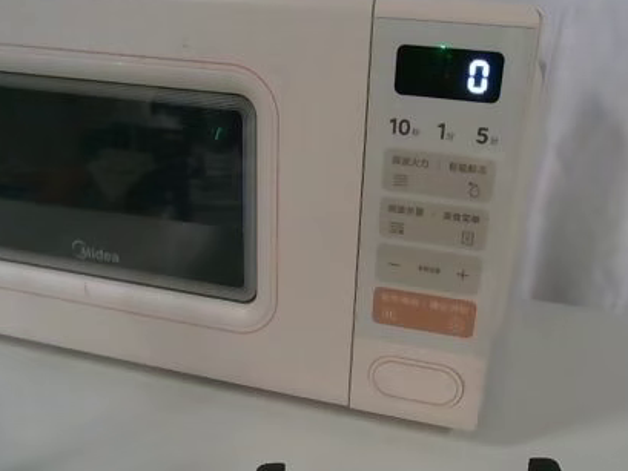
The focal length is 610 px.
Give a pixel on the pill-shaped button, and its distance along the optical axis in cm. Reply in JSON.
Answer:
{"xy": [418, 384], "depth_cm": 35.4}

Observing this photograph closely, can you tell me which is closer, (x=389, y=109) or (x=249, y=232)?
(x=389, y=109)

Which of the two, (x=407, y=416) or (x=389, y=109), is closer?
(x=389, y=109)

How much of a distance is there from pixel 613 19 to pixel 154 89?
0.44 metres

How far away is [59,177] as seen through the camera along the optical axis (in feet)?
1.32

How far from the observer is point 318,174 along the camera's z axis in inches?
13.28

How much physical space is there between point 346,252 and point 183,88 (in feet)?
0.42

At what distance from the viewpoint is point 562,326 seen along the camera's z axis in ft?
1.72

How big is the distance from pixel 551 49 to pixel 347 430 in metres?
0.42

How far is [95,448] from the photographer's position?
35.8cm

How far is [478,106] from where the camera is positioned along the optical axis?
0.974 ft

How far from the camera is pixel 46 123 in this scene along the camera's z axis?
1.278 ft

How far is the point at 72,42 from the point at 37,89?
43 millimetres

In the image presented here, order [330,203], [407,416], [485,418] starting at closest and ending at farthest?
[330,203] → [407,416] → [485,418]

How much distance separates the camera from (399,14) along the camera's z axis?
0.976 ft

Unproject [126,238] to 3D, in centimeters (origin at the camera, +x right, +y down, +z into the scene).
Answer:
(-11.9, 0.3, 40.2)

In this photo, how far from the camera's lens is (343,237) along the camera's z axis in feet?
1.12

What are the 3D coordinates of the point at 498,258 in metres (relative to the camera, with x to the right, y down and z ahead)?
(0.099, 0.012, 0.317)
